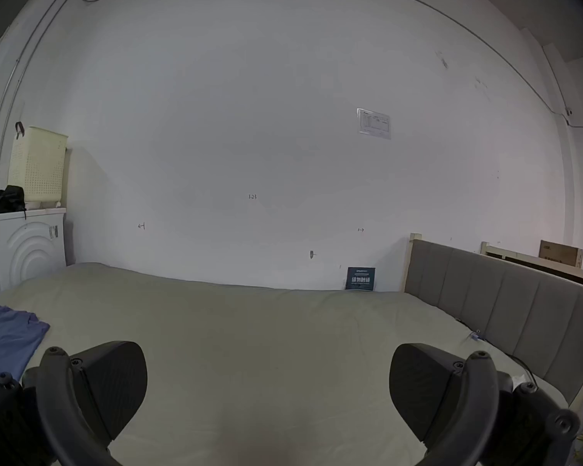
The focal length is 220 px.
Input: Find the real distance, not the image one, between the spot at pixel (x=311, y=296) and the spot at pixel (x=324, y=363). Measure in millimeters. A rough figure will do.
Output: 504 millimetres
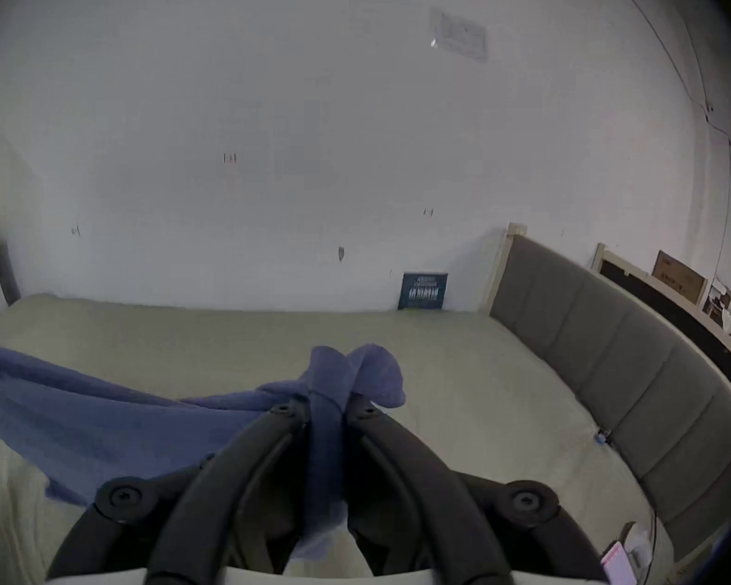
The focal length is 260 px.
Input: Find the real distance, not the image one, between the spot at pixel (x=181, y=369) and the spot at pixel (x=243, y=139). Measure in millimeters. A rough figure will do.
Output: 614 millimetres
